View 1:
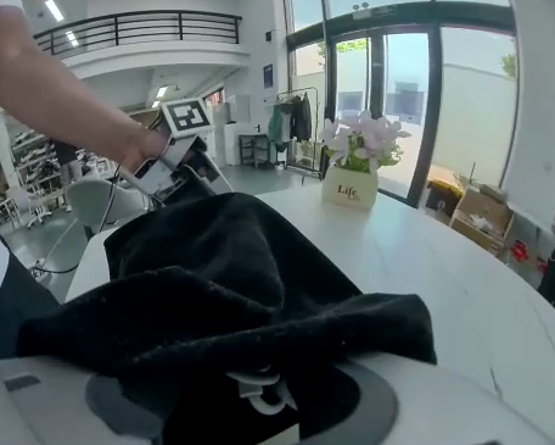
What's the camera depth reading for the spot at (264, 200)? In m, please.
0.42 m.
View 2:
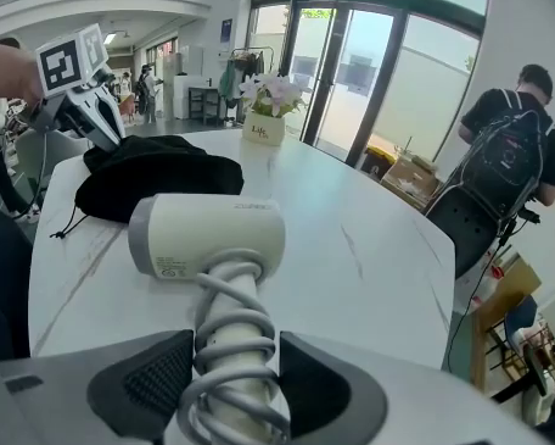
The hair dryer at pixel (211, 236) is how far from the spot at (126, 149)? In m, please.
0.25 m.
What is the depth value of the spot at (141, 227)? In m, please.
0.11 m.
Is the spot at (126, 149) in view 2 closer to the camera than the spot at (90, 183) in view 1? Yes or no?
Yes.
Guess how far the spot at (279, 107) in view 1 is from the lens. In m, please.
3.13 m.
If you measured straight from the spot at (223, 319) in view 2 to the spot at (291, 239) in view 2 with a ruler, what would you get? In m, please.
0.16 m.
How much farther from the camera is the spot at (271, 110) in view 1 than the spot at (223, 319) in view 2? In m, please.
3.42 m.
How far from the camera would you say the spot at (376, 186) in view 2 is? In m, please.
0.49 m.
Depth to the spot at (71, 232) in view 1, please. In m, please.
1.55 m.
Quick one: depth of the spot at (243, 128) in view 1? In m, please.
4.06 m.
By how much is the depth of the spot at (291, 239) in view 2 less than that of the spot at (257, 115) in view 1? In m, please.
3.64 m.
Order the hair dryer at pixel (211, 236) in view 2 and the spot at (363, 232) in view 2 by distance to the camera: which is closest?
The hair dryer at pixel (211, 236) in view 2.
